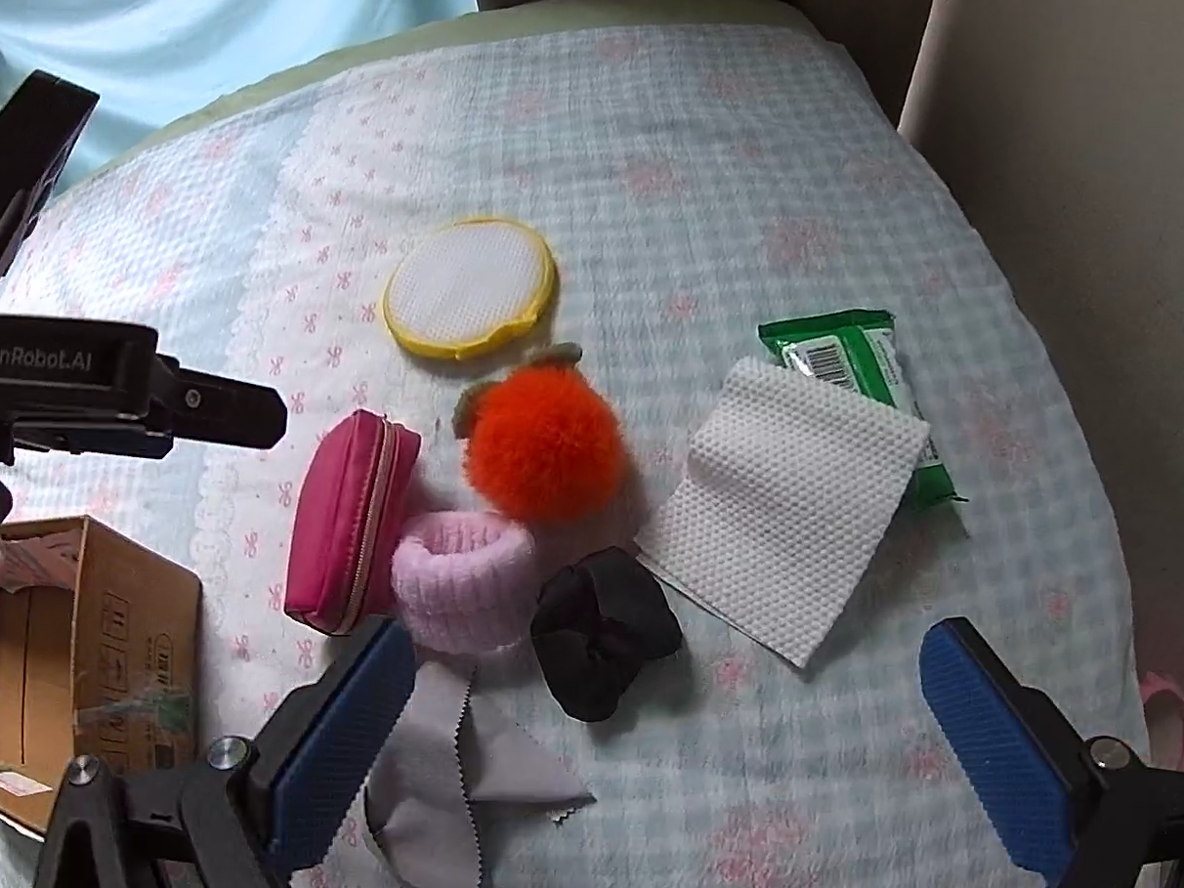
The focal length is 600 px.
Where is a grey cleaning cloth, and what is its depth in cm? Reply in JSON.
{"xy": [439, 803], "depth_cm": 21.1}
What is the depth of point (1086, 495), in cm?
26.7
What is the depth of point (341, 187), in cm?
39.7
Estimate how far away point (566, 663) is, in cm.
22.7
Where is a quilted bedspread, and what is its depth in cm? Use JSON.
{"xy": [859, 197], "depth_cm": 37.4}
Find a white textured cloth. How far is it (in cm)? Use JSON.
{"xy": [790, 510], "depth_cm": 25.5}
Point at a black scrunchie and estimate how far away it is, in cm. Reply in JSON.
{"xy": [605, 637], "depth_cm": 23.2}
